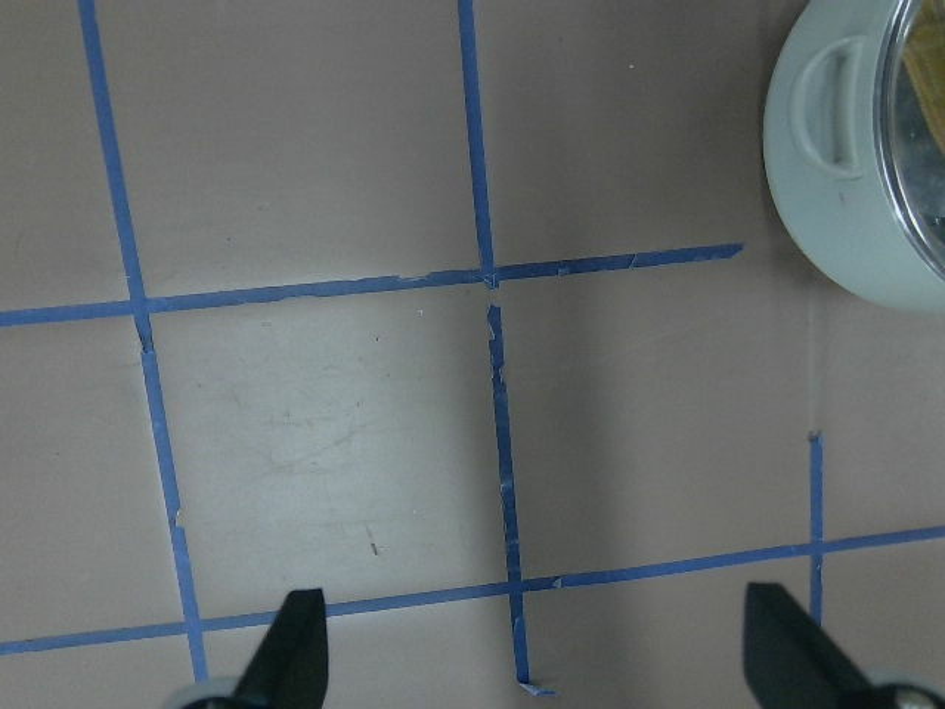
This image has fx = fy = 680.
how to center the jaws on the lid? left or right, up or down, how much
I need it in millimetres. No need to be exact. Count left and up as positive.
-280, 159
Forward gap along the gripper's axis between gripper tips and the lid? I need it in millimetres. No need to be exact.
312
